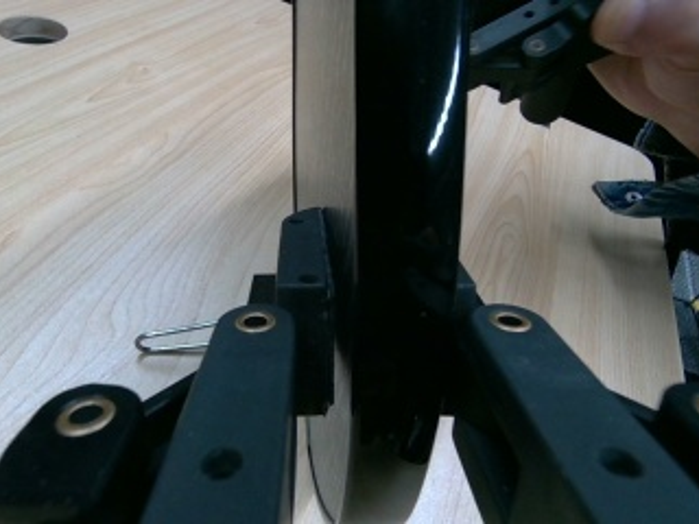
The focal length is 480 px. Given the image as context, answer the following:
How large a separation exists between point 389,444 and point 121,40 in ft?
1.380

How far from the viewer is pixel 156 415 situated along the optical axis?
66 mm

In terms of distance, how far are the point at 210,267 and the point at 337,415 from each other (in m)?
0.177

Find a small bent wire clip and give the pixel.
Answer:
(175,337)

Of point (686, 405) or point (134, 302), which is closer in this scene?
point (686, 405)

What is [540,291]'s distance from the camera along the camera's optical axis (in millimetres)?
305

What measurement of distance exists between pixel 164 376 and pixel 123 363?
0.062 ft

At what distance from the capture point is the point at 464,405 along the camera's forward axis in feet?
0.257

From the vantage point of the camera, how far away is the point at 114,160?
0.283 meters

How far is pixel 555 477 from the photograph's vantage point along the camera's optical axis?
0.052m

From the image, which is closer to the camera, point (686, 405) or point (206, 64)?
point (686, 405)

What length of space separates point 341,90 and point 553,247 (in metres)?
0.302

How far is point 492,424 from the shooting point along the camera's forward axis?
7.0 centimetres

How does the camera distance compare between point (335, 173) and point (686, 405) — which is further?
point (335, 173)

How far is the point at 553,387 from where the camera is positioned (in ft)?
0.209

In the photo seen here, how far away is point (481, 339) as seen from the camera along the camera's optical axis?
0.242ft

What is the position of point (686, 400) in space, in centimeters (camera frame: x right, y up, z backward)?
(4.4, -1.8, -6.4)

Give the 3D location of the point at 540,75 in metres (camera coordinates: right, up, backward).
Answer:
(0.071, 0.070, -0.180)
